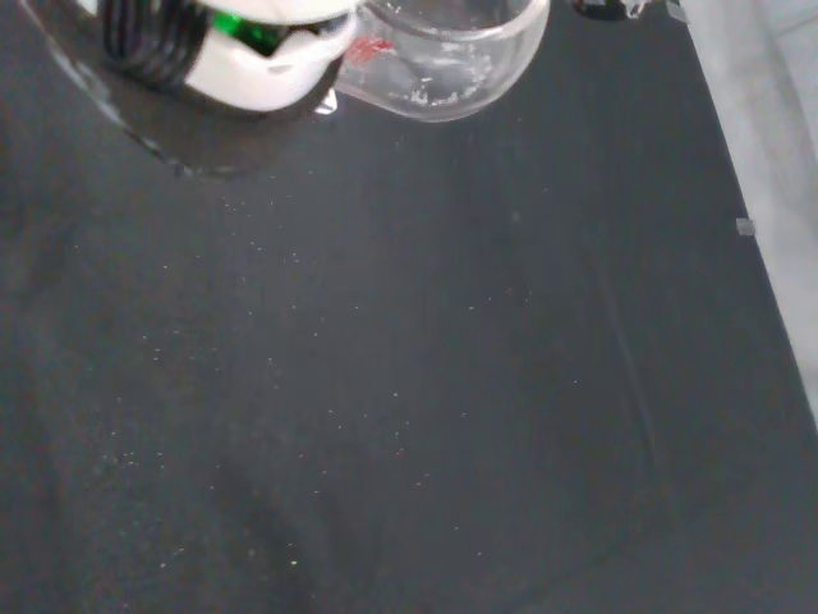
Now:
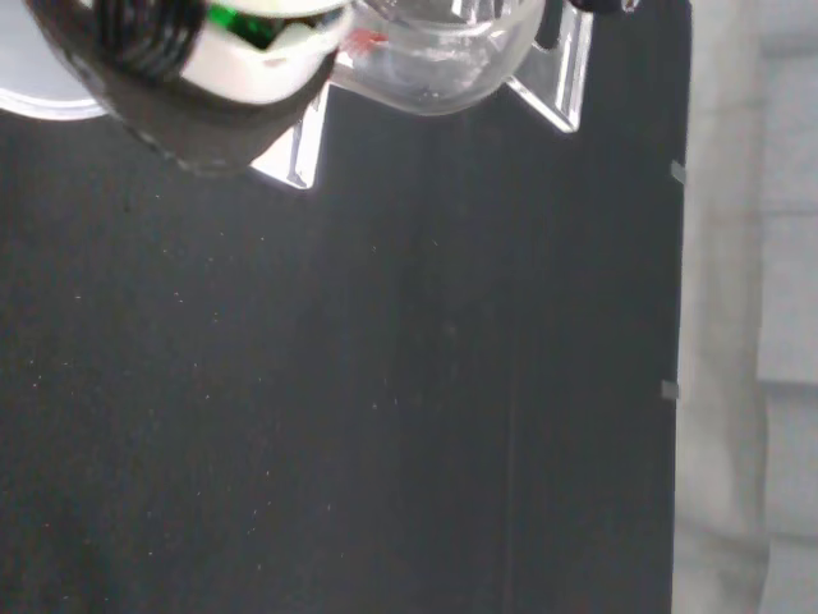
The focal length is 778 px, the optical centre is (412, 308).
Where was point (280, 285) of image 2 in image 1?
[342, 215]
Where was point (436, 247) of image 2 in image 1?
[474, 144]
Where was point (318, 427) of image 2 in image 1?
[425, 340]
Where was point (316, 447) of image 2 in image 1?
[429, 359]
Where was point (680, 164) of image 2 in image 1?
[676, 4]
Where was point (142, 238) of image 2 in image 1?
[202, 199]
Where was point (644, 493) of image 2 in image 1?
[754, 333]
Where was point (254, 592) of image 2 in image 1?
[421, 506]
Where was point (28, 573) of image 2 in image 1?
[211, 533]
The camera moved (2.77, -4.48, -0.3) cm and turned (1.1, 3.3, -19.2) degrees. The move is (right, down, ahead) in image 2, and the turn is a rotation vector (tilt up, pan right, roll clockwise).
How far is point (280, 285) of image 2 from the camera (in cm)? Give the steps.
Match in image 1: (342, 215)
Lens distortion: small
Without the rotation = (342, 215) rotated by (-1.1, -3.3, 19.2) degrees = (330, 204)
Shift in y = 204 − 285 = -81 px
Pixels from centre = 204 − 308 = -104 px
Depth = (focal length × move down − pixels from centre × move ahead) / shift = (778 × (-4.48) − (-104) × (-0.3)) / (-81) = (-3485.44 − 31.2) / (-81) = -3516.64 / (-81) = 43.4 cm
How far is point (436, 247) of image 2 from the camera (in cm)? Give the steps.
Match in image 1: (474, 144)
Lens distortion: small
Without the rotation = (474, 144) rotated by (-1.1, -3.3, 19.2) degrees = (477, 182)
Shift in y = 182 − 247 = -65 px
Pixels from centre = 182 − 308 = -126 px
Depth = (focal length × move down − pixels from centre × move ahead) / shift = (778 × (-4.48) − (-126) × (-0.3)) / (-65) = (-3485.44 − 37.8) / (-65) = -3523.24 / (-65) = 54.2 cm
